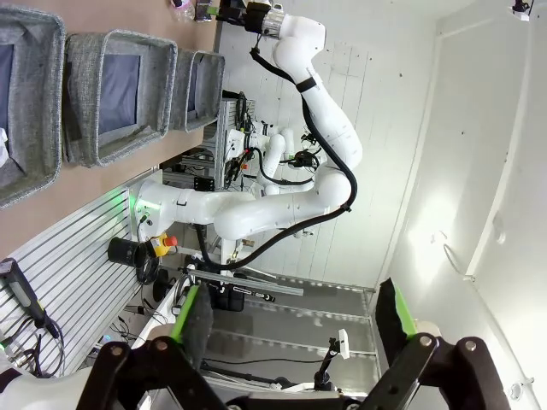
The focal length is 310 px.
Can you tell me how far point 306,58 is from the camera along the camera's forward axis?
2.492 ft

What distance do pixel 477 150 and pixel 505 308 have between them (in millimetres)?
1359

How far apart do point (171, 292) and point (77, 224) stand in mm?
603

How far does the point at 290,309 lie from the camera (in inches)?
146.07

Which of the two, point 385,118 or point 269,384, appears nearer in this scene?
point 269,384

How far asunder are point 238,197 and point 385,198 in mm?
3232

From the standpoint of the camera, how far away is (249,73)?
3.524 metres

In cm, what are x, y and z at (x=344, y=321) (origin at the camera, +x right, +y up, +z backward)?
(83.7, -137.5, -363.8)

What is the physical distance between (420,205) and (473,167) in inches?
44.07

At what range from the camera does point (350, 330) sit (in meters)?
3.503

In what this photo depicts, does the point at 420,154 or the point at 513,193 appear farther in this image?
the point at 420,154

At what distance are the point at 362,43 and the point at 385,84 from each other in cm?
58.7

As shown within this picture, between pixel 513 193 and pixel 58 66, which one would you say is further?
pixel 513 193

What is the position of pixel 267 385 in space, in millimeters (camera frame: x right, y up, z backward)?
(-57, -947, -1501)

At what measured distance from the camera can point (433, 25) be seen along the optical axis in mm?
3112

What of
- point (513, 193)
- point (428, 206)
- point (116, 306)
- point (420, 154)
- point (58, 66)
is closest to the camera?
point (58, 66)

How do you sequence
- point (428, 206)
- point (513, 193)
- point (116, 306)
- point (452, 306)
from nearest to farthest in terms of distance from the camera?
point (116, 306), point (513, 193), point (452, 306), point (428, 206)

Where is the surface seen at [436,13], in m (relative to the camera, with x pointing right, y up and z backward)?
(2.041, 2.546, -3.034)

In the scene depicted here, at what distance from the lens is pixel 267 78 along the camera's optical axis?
11.576ft

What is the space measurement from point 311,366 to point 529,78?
10.877 ft

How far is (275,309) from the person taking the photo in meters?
3.683

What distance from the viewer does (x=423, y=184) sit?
335.3cm

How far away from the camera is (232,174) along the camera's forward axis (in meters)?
2.231
